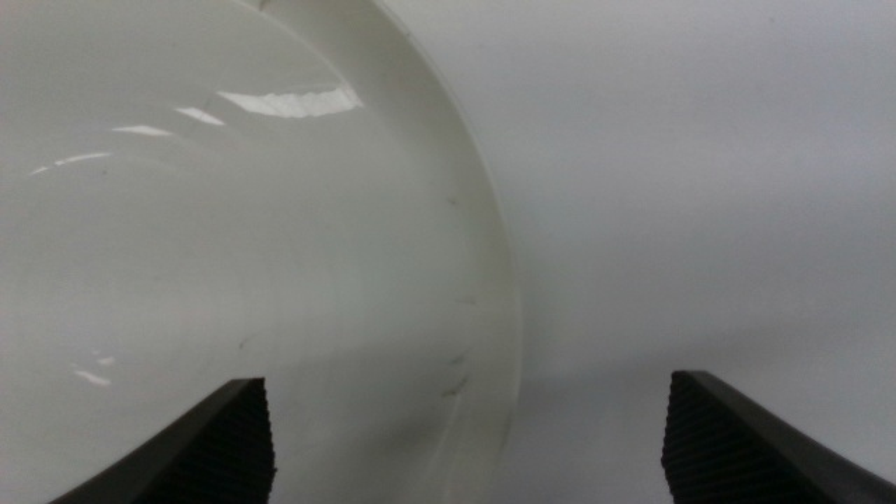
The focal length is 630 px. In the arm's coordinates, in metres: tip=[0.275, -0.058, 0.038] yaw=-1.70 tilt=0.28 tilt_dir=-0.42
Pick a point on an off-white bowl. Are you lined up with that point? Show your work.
Off-white bowl: at (210, 252)
Going straight down, the gripper lands at: (462, 383)
Offset right in the picture ≈ -0.057 m
Offset up in the picture ≈ 0.030 m
Picture right, in the arm's axes = (cos(yaw), sin(yaw)) = (cos(-1.70), sin(-1.70)) = (-0.129, -0.992)
Picture up, in the arm's axes = (-sin(yaw), cos(yaw)) = (0.992, -0.129)
Move = offset right · picture right + offset up · picture up = -0.057 · (-0.129, -0.992) + 0.030 · (0.992, -0.129) = (0.037, 0.053) m
Target = tip + move = (0.275, -0.058) + (0.037, 0.053) = (0.312, -0.005) m
Length of the move = √(0.037² + 0.053²) = 0.065 m
Lined up (within 0.02 m)? 0.065 ≥ 0.02, so no
